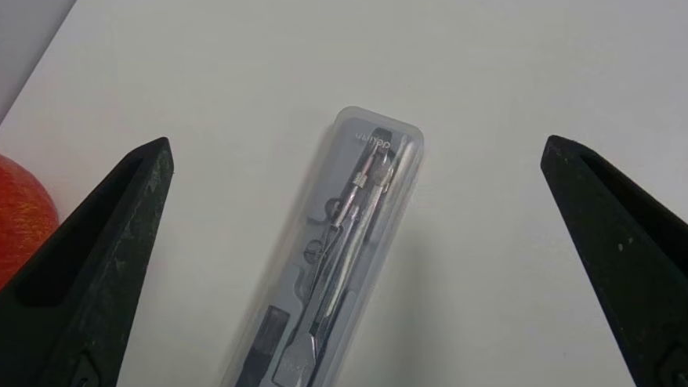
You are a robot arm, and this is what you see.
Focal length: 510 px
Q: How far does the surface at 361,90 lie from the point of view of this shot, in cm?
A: Somewhere near 21.9cm.
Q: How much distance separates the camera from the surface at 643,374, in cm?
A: Approximately 9.1cm.
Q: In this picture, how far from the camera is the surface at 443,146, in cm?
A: Roughly 20.8cm.
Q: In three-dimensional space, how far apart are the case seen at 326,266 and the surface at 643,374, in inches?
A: 4.7in or so.
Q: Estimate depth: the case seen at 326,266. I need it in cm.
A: The case seen at 326,266 sits about 19.4cm away.
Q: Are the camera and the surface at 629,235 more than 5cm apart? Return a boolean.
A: True
